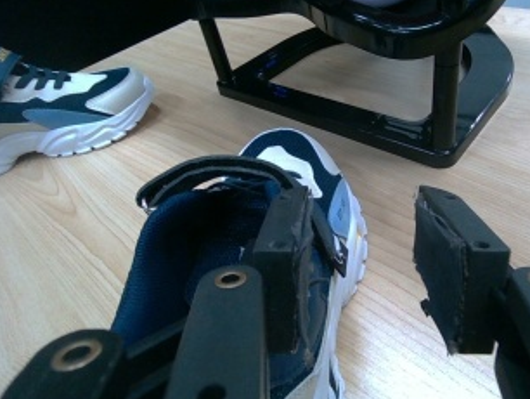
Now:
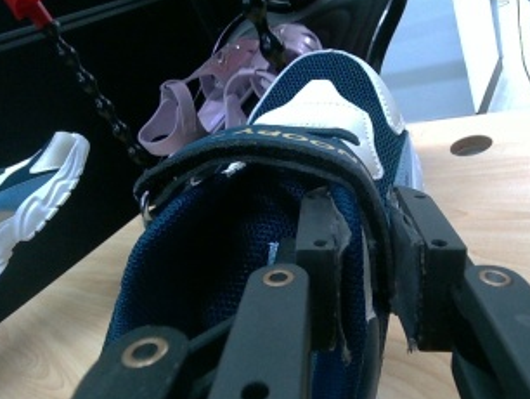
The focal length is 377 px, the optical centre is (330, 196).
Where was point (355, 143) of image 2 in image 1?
moved
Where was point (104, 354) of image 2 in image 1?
on the gripper
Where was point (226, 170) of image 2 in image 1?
moved
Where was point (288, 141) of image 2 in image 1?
moved
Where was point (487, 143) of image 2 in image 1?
out of view
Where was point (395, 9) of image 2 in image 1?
out of view
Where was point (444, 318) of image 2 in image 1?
on the gripper
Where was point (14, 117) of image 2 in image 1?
out of view
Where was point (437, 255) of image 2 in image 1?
on the gripper
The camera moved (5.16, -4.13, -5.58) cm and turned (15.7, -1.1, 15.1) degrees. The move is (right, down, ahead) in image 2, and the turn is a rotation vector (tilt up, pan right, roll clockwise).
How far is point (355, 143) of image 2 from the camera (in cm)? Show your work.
Same point in image 1: it moved, so can't triangulate
Estimated depth ≈ 12.6 cm
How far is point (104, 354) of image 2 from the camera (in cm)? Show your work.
Same point in image 1: it moves with the camera, so can't triangulate
Estimated depth ≈ 5.5 cm
